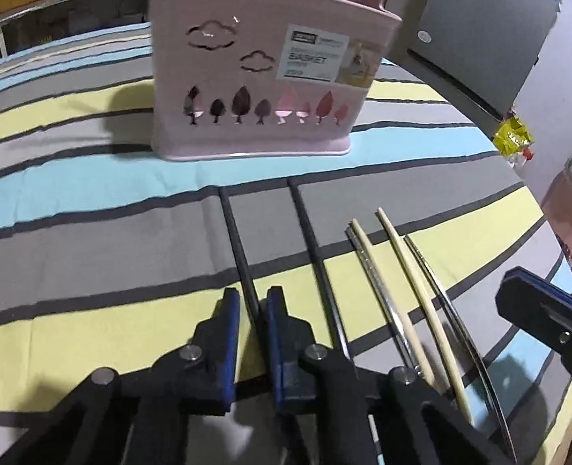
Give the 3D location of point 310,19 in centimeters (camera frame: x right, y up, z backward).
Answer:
(1.6, 10.8, -11.8)

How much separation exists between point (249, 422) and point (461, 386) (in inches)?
4.44

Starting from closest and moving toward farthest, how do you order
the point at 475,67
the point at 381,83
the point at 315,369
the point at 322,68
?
the point at 315,369 → the point at 322,68 → the point at 381,83 → the point at 475,67

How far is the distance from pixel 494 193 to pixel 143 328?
312 mm

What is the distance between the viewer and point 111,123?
0.171 meters

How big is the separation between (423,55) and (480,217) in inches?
42.05

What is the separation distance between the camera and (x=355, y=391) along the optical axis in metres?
0.066

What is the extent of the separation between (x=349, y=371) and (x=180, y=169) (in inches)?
5.53

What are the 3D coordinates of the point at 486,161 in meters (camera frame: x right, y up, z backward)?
(0.233, 0.077, -0.266)

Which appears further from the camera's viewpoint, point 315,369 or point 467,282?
point 467,282

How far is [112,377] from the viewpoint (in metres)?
0.061

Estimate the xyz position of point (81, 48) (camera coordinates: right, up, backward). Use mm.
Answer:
(-266, 248, -254)

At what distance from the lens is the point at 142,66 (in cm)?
22.8

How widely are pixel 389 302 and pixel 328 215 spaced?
0.061 meters

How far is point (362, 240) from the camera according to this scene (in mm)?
161

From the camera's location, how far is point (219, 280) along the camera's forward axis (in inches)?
5.04

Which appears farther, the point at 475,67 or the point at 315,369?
the point at 475,67

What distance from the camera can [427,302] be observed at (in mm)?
146

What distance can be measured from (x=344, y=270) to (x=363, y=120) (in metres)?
0.159

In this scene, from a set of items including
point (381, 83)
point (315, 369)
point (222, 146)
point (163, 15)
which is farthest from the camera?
point (381, 83)

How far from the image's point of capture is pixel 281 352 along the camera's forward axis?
83 mm

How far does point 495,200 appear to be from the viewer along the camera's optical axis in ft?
0.750
